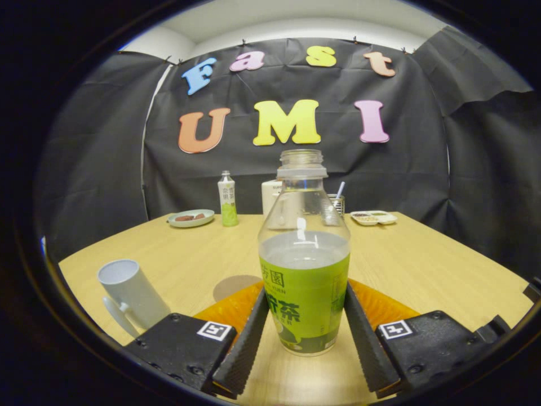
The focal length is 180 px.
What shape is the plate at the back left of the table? The plate is round.
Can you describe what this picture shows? A gripper holds a bottle over a wooden table with a mug, dishes and another bottle on it, in front of a dark backdrop with colourful letters.
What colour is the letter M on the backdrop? The letter M is yellow.
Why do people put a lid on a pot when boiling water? A lid keeps the heat in, so the water boils faster.
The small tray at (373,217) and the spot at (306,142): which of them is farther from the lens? The spot at (306,142)
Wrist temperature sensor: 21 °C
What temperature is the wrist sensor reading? 21 °C
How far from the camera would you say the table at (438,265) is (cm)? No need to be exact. Roughly 21 cm
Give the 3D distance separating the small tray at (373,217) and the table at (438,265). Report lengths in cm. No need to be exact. Roughly 33 cm
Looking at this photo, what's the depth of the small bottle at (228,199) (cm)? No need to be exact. Roughly 61 cm
